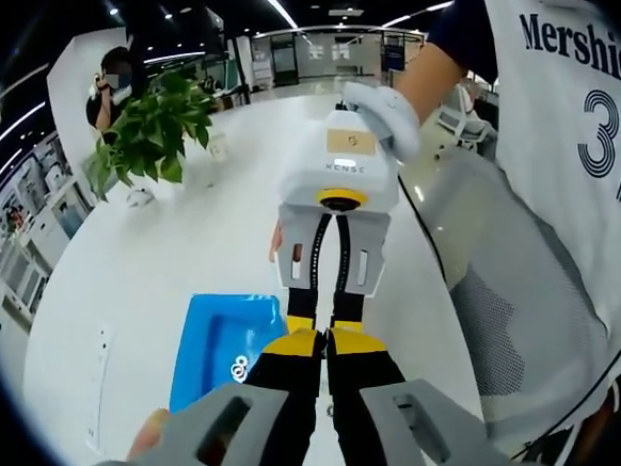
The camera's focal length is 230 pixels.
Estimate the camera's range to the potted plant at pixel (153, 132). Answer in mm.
360mm.
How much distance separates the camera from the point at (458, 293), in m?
0.303m.
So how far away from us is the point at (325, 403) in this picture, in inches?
7.9in.
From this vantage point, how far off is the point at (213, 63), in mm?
4150mm.
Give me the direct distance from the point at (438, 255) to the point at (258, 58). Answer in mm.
6752mm.
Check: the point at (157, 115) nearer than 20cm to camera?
No.
